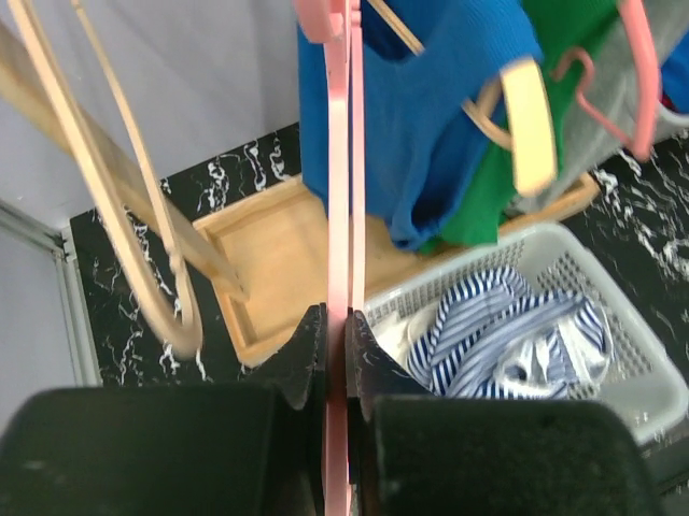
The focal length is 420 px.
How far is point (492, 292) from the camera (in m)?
0.498
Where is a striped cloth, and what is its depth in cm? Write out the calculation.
Location: (501, 339)
Edges: (426, 332), (608, 332)
Span in the image = 608 - 426 = 182 px
Physical span ≈ 20.8 cm
Depth = focal length · physical span / span in the image = 420 · 20.8 / 182 = 48.0 cm
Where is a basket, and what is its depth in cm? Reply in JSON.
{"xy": [649, 373], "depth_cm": 47.2}
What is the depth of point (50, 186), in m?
0.663
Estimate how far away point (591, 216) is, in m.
0.645
